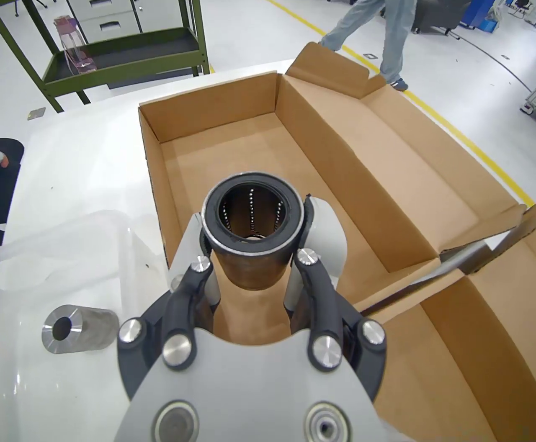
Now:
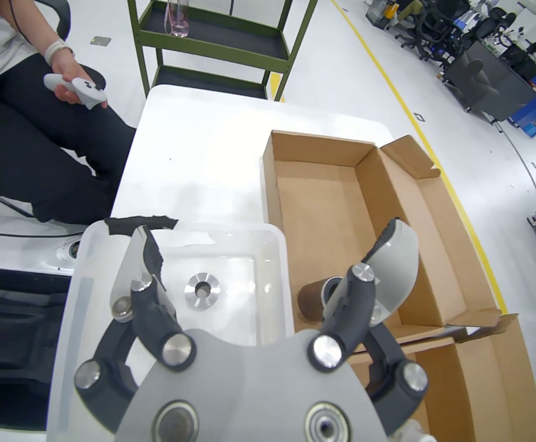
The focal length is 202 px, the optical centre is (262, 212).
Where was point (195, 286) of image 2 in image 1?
[53, 326]
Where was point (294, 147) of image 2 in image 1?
[181, 114]
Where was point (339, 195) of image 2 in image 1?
[261, 148]
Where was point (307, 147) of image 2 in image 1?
[196, 107]
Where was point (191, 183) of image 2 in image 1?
[75, 203]
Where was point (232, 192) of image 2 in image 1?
[125, 194]
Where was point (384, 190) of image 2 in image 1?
[306, 116]
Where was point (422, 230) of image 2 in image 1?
[372, 144]
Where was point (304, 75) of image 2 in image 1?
[240, 63]
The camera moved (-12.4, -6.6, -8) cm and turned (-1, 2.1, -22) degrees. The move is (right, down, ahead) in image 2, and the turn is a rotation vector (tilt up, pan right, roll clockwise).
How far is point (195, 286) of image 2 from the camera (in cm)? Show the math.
Same point in image 1: (53, 326)
Lens distortion: too large to triangulate
Depth by eye ≈ 22.6 cm
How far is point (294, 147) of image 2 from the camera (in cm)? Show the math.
Same point in image 1: (181, 114)
Lens distortion: small
Without the rotation = (181, 114) rotated by (1, -2.1, 22) degrees = (216, 83)
Disparity in x = 216 - 294 = -78 px
Pixels from centre = 216 - 262 = -46 px
Depth = (focal length · move right - pixels from centre · move ahead) / disparity = (202 · (-12.4) - (-46) · (-8)) / (-78) = (-2504.8 - 368) / (-78) = -2872.8 / (-78) = 36.8 cm
